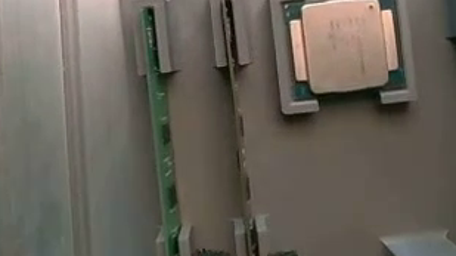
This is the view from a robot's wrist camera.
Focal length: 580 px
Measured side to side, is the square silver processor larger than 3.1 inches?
no
